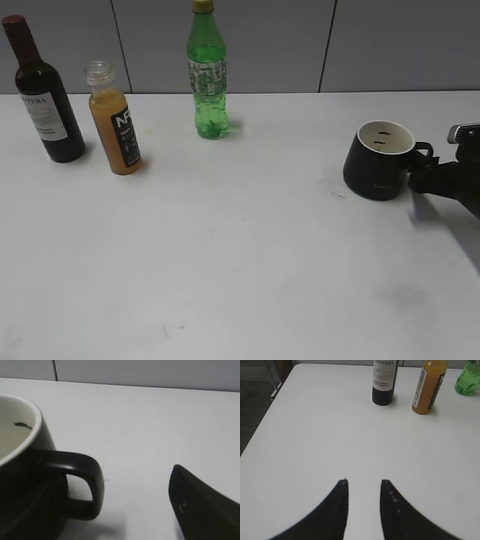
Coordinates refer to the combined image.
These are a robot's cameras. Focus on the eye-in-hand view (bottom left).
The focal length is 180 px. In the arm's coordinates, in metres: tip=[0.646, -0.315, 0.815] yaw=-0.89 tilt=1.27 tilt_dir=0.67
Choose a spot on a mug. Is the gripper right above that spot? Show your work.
Mug: at (22, 472)
Going straight down, the gripper lands at: (117, 518)
Gap right in the image ≈ -0.047 m
Gap up in the image ≈ -0.015 m, after correcting for the viewing angle (in raw pixels, the point is above the landing spot)
Image right, in the arm's axes = (cos(yaw), sin(yaw)) = (cos(-0.89), sin(-0.89)) = (0.629, -0.777)
Image up, in the arm's axes = (-sin(yaw), cos(yaw)) = (0.777, 0.629)
Move = gap right × image right + gap up × image up = -0.047 × (0.629, -0.777) + (-0.015) × (0.777, 0.629) = (-0.041, 0.027) m
New position = tip + move = (0.646, -0.315) + (-0.041, 0.027) = (0.605, -0.288) m
Length of the move = √((-0.041)² + 0.027²) = 0.049 m
Lined up (within 0.02 m)? 0.049 ≥ 0.02, so no
